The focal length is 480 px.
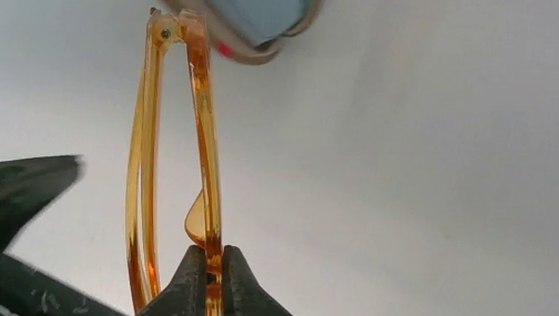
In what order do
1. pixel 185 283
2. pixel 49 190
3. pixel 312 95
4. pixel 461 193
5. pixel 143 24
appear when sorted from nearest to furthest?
pixel 185 283 → pixel 49 190 → pixel 461 193 → pixel 312 95 → pixel 143 24

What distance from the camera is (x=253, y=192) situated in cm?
33.2

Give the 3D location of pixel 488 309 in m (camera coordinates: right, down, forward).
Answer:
(0.127, 0.094, 0.301)

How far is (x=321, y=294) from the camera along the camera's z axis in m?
0.315

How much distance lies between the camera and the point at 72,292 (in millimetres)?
343

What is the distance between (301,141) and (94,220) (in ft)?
0.539

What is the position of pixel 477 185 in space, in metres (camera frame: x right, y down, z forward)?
(0.122, 0.018, 0.314)

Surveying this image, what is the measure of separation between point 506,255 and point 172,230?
217mm

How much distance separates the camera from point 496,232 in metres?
0.308

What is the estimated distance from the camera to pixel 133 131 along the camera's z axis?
0.338 metres

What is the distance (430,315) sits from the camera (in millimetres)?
304

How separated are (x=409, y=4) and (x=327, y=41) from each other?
0.190ft

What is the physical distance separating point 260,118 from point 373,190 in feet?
0.301

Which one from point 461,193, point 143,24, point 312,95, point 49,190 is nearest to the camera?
point 49,190

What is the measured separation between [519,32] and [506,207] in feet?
0.366

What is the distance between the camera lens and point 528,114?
0.318 m

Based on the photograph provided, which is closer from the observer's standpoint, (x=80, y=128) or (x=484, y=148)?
(x=484, y=148)

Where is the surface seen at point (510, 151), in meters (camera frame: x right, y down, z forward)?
(0.142, -0.003, 0.315)

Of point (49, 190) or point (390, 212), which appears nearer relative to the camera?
point (49, 190)

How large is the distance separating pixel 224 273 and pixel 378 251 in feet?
0.712

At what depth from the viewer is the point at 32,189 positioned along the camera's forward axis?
0.455 ft

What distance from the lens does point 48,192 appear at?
15.0 centimetres

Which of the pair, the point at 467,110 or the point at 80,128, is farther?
the point at 80,128
